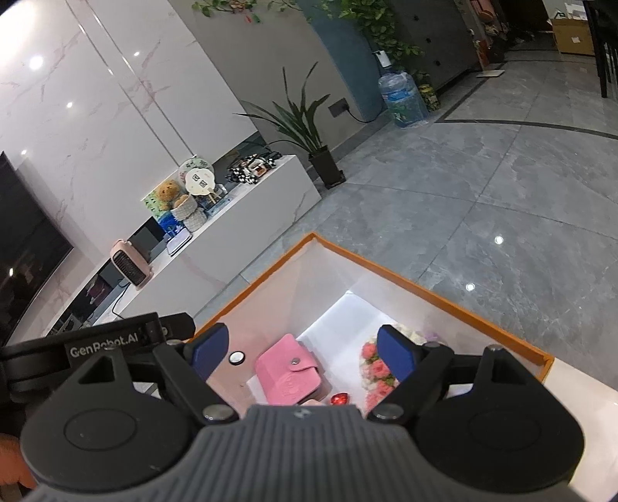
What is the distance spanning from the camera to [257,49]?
4.588ft

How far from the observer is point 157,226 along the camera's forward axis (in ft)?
4.769

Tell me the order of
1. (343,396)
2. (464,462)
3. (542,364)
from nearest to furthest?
(464,462), (542,364), (343,396)

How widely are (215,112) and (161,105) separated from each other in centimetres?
31.1

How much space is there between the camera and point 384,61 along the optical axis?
5.122 feet

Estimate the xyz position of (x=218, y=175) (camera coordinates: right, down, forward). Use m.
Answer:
(-0.492, -0.489, 1.562)

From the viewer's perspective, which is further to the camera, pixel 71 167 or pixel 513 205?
pixel 71 167

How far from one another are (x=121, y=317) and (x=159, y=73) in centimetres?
128.3

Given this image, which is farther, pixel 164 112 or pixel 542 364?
pixel 164 112

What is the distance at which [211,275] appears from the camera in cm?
139.8

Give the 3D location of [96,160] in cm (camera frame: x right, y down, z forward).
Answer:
(-107.0, -52.0, 114.5)

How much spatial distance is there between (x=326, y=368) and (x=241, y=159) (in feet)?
4.889

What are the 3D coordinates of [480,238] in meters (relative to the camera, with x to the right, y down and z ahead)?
(0.583, -0.073, 0.832)

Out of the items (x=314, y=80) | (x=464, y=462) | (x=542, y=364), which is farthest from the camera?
(x=314, y=80)

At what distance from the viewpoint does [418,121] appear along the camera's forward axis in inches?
67.50

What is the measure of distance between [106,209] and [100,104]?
22.48 inches

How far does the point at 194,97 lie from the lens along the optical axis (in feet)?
4.319

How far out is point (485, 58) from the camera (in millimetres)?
2097

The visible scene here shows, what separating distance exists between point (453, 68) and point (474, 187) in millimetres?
1664

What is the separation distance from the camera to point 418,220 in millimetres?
1065

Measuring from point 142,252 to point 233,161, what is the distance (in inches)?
28.99

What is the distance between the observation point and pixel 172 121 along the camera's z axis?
1.301 metres

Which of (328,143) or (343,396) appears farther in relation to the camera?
(328,143)
